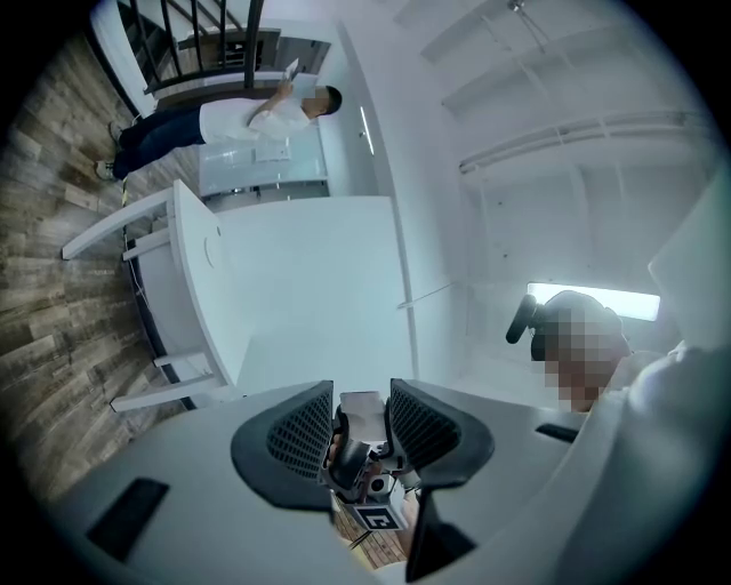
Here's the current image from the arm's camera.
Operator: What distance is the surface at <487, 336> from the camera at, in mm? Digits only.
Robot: 2080
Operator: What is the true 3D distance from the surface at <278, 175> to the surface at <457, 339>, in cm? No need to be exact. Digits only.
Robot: 423
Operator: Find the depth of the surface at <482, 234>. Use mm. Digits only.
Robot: 1977
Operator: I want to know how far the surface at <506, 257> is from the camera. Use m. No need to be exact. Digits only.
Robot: 1.80
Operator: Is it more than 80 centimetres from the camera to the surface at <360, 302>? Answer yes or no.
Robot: Yes
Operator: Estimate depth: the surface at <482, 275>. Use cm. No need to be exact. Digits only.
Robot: 205
